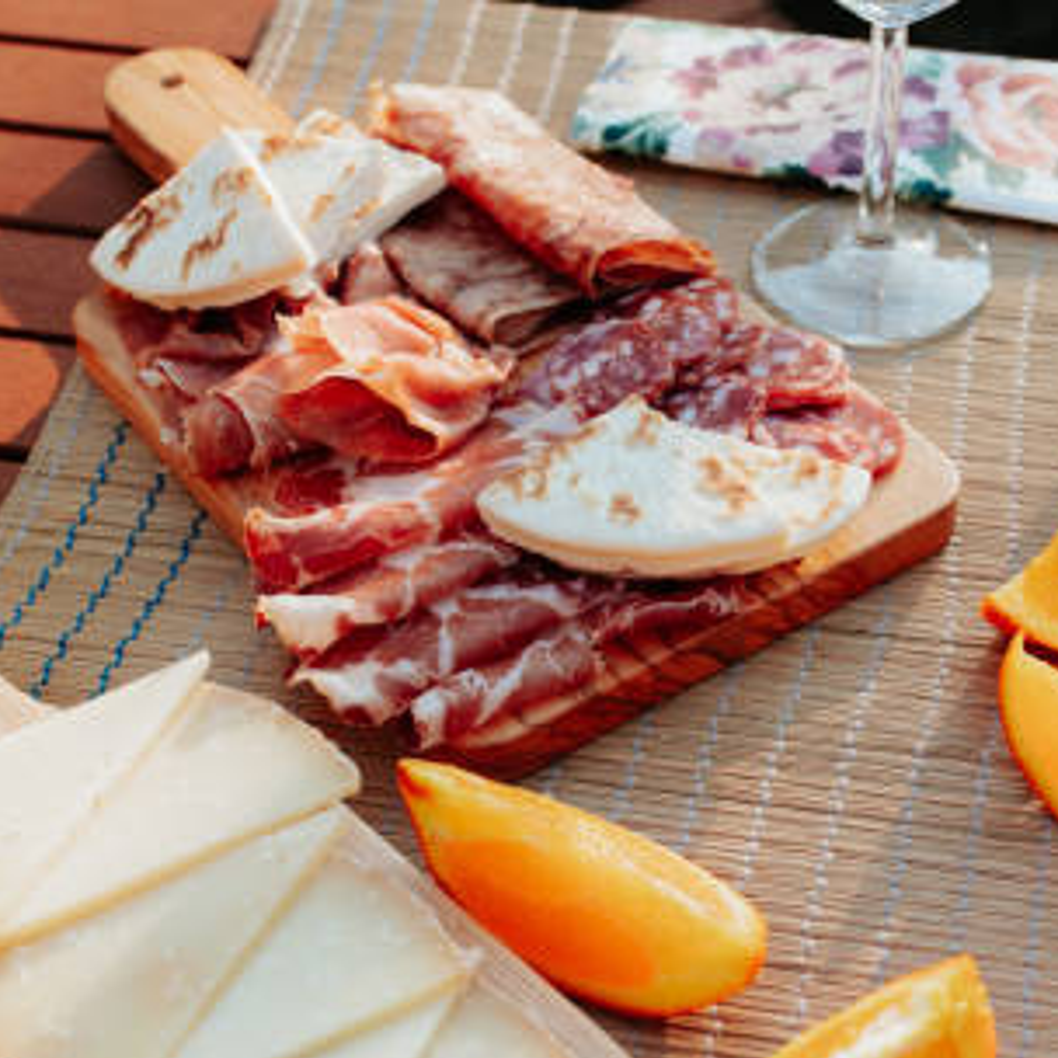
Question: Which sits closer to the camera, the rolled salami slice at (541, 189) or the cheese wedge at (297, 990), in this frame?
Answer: The cheese wedge is closer.

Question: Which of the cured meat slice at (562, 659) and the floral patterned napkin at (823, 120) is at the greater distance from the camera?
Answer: I think the floral patterned napkin.

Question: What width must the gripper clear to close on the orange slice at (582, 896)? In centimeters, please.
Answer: About 3.8cm, judging by the image.

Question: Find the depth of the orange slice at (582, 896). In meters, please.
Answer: Close to 0.603m.

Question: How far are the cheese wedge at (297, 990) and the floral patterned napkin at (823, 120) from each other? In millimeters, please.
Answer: approx 392mm

